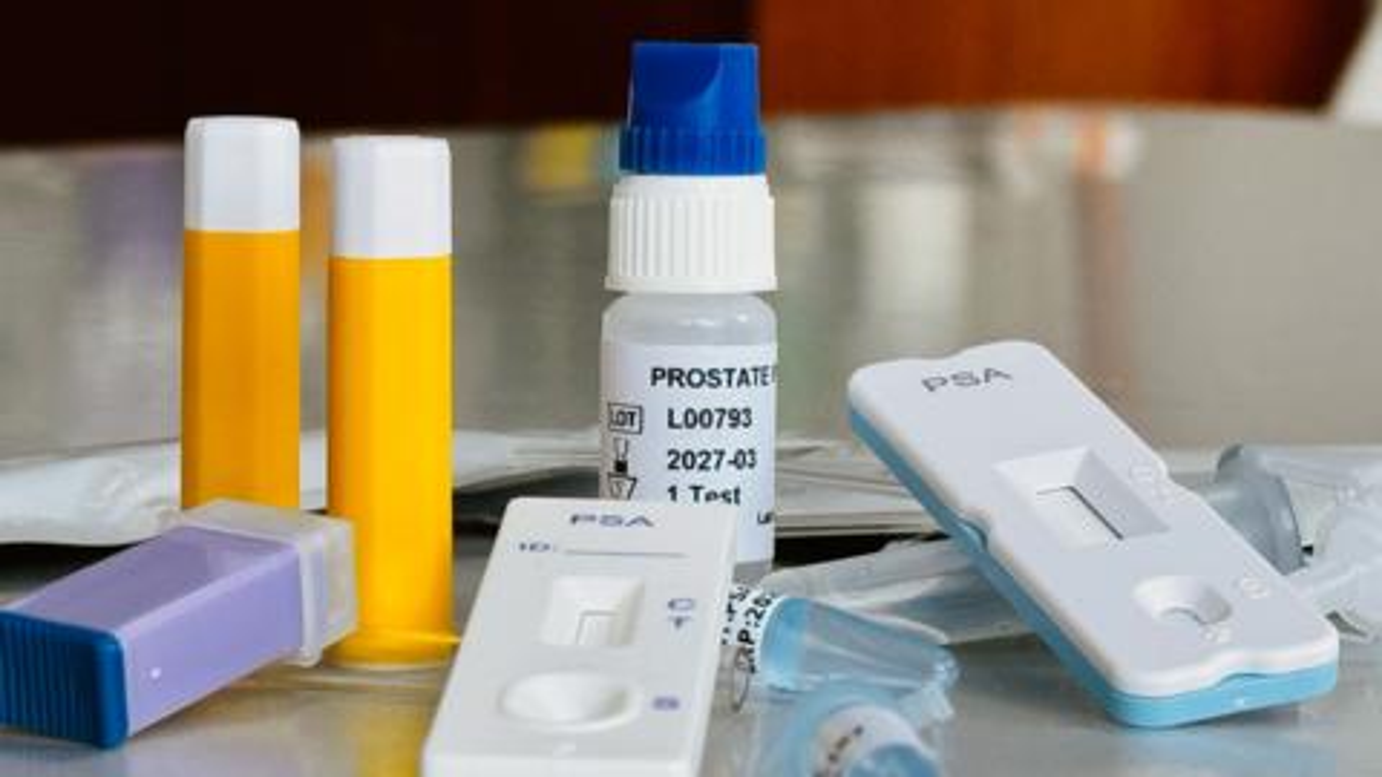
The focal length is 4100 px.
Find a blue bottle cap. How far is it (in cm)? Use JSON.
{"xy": [692, 110], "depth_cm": 40.5}
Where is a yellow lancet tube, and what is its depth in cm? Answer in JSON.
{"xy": [393, 392], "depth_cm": 39.2}
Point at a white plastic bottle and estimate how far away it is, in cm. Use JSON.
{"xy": [695, 292], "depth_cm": 40.9}
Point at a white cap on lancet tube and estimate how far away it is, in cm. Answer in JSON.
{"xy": [390, 197], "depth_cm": 38.8}
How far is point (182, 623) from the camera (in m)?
0.368
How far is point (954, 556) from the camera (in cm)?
40.2
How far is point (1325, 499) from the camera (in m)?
0.418
